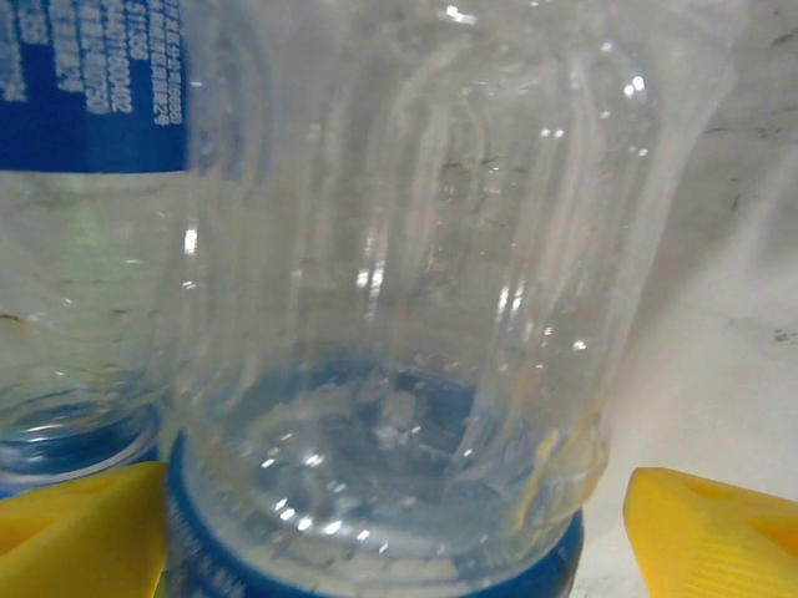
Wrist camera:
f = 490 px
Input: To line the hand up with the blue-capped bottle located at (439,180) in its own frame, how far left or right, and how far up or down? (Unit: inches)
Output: It's 0.3 in right and 2.1 in up.
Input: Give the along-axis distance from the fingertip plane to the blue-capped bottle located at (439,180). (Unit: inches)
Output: It's 1.1 in.
